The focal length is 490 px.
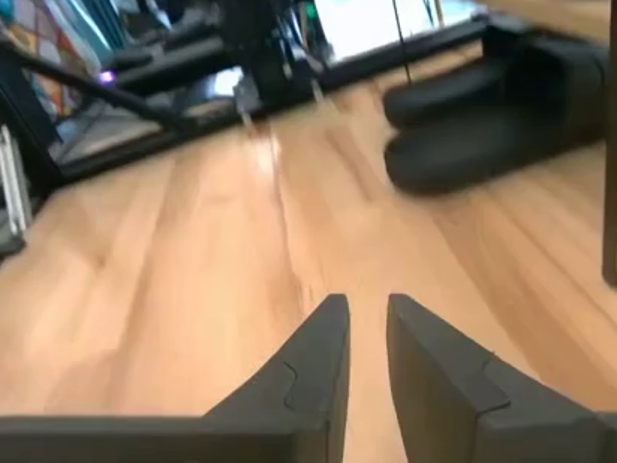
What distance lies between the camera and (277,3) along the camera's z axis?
621 millimetres

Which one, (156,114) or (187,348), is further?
(156,114)

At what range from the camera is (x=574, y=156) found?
1.249 feet

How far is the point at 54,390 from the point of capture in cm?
34.9

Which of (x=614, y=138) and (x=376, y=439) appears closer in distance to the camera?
(x=614, y=138)

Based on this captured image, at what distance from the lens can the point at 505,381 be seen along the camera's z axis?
66 mm

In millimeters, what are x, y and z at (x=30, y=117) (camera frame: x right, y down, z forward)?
(-396, -163, 701)

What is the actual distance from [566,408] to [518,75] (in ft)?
1.45

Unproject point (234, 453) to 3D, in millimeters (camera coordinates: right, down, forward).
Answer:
(-5, 16, 36)

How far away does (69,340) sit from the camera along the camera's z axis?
394mm

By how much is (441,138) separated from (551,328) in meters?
0.21

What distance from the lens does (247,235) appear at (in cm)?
44.2

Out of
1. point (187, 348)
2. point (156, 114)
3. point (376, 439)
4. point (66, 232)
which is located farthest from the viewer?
point (156, 114)

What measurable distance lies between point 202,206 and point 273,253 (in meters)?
0.15

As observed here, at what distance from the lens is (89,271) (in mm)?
483

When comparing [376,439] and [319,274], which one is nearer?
[376,439]

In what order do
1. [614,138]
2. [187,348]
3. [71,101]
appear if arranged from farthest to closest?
1. [71,101]
2. [187,348]
3. [614,138]

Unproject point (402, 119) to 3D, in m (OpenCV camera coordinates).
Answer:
(0.099, -0.118, 0.507)

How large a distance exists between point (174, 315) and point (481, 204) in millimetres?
251

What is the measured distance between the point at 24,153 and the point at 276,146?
0.37m

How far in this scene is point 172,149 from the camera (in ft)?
2.37

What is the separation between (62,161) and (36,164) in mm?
48

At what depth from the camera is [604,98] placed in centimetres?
35.9
